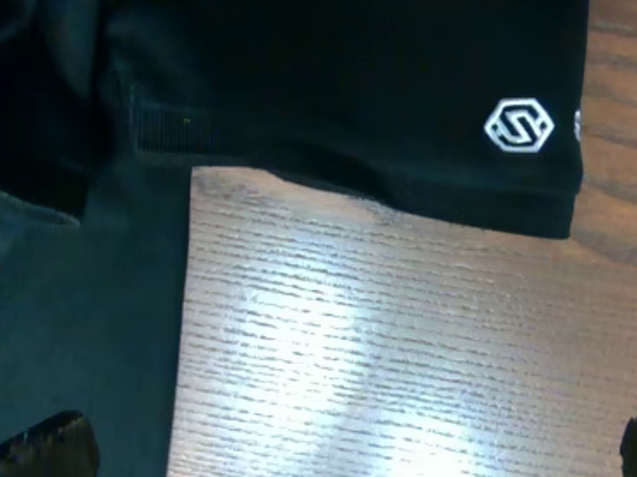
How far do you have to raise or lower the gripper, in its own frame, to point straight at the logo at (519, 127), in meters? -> up 0.030
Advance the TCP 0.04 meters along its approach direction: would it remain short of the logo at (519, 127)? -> yes
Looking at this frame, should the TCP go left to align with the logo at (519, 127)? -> no
